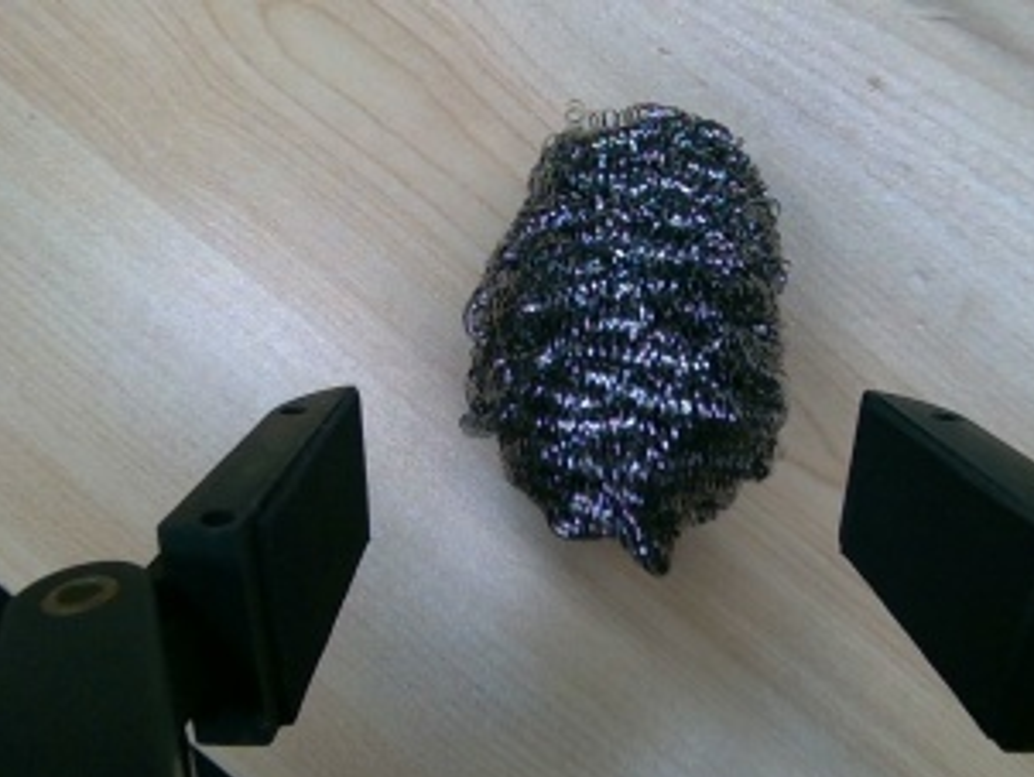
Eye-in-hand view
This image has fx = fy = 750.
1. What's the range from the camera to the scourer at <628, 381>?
10.2 cm
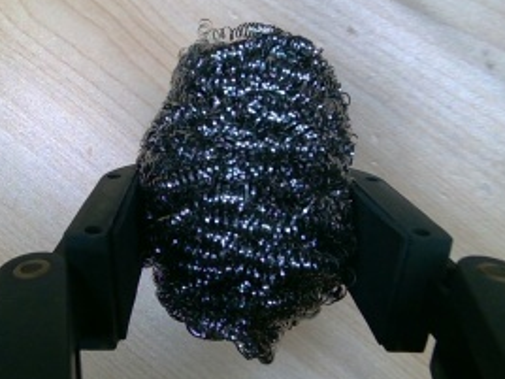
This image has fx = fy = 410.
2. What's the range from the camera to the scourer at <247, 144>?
7.2 cm
